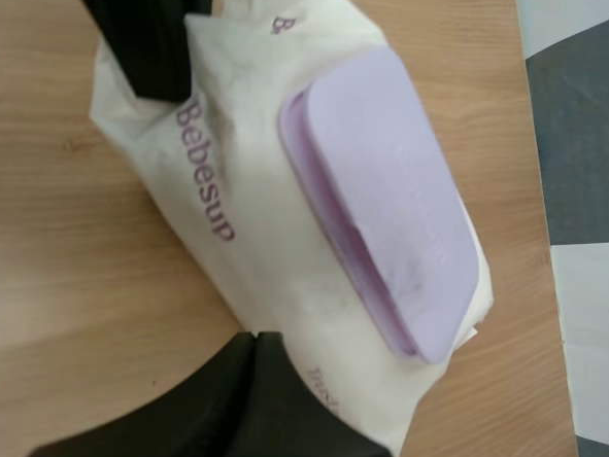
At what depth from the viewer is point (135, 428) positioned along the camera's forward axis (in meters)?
0.059

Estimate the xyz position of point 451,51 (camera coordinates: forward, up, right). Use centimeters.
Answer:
(28.8, 12.7, 10.6)

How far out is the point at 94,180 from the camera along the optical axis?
18.2 centimetres

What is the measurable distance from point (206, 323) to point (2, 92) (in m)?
0.136

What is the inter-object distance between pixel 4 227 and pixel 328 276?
0.137 metres

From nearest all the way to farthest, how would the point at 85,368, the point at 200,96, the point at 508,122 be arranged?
the point at 200,96
the point at 85,368
the point at 508,122

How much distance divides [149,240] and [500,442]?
0.976 feet

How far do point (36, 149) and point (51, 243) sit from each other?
0.135 feet

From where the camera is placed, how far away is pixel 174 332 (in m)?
0.197

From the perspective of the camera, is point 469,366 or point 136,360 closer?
point 136,360

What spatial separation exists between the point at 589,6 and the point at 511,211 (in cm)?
16.2

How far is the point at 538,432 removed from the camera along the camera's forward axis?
0.322m

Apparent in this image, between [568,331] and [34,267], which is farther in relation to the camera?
[568,331]

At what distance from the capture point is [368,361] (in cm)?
16.3

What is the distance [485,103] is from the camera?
303 mm

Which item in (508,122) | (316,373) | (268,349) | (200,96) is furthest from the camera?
(508,122)

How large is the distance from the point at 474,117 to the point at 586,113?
9.2 centimetres

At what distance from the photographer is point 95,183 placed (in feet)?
0.598

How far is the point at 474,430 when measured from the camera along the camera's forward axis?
0.950 ft

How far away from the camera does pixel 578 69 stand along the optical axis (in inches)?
12.19

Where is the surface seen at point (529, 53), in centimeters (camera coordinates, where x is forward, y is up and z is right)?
(33.5, 14.8, 18.9)

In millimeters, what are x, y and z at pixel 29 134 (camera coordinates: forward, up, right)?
(171, 40, -118)

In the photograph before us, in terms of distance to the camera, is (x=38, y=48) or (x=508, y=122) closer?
(x=38, y=48)
